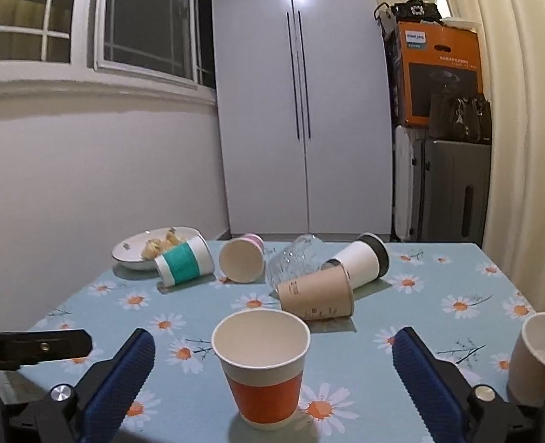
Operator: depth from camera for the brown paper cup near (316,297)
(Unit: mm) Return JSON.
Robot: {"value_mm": 343}
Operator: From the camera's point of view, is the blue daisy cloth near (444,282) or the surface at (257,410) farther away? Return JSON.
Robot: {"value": "blue daisy cloth near (444,282)"}
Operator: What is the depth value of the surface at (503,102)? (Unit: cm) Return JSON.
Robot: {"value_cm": 86.7}
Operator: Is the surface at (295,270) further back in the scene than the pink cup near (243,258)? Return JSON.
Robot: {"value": false}
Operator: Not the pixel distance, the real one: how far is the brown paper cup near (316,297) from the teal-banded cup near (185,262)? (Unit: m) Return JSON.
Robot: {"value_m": 0.241}
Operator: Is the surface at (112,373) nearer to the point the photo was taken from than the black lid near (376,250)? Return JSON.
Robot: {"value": true}
